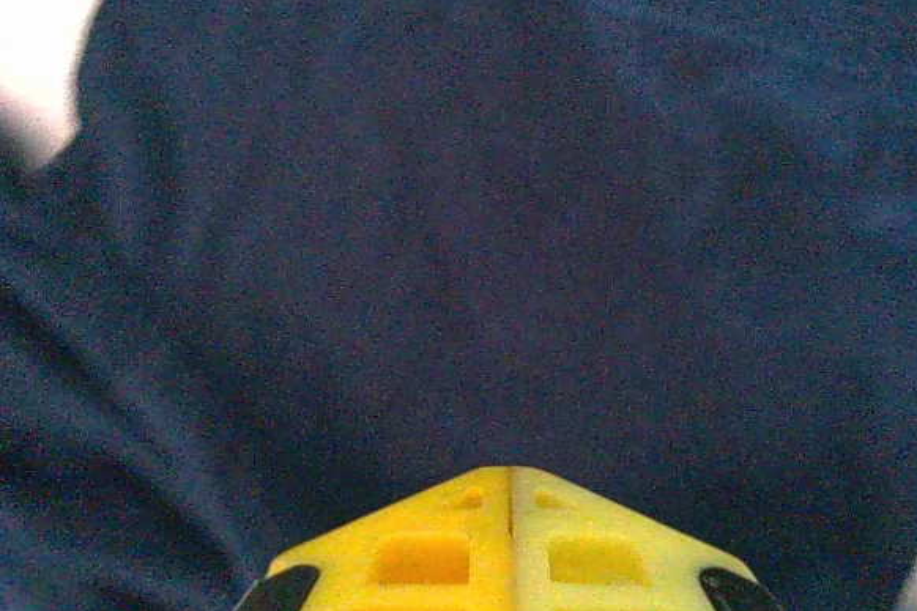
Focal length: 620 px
How far must you still advance to be level with the navy cloth at (604, 194)? [inches]

1.7 inches.

Is the navy cloth at (604, 194) leftward or rightward of the gripper?

Right.

In this wrist-cam shot, should you move up or down to point straight at the navy cloth at (604, 194)?

Up.

